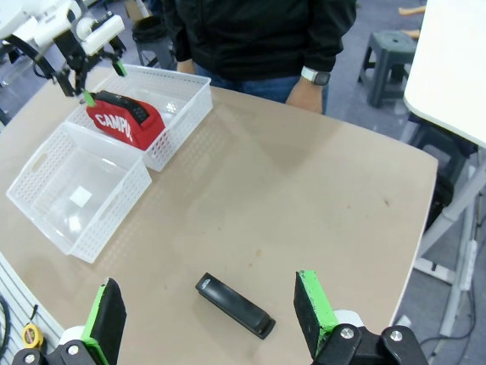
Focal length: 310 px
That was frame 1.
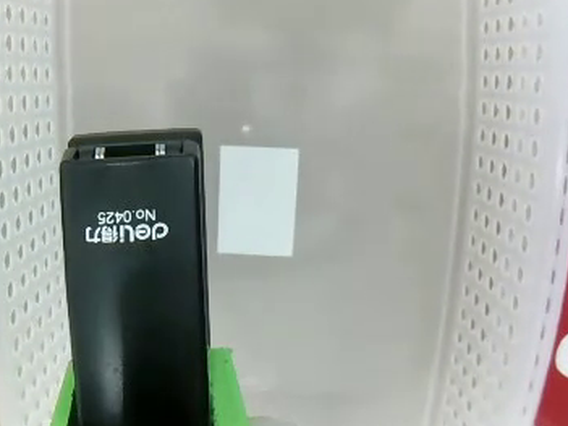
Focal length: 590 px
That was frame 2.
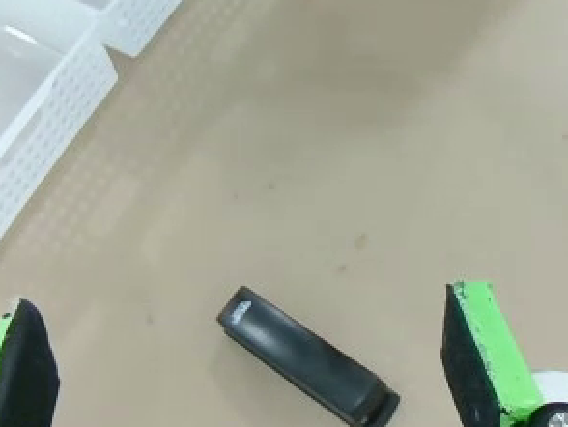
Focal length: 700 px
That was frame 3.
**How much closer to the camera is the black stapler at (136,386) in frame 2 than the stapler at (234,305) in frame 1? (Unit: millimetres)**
279 millimetres

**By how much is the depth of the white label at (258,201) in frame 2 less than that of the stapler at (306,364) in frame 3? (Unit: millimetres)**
127 millimetres

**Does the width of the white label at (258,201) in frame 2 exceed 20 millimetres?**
yes

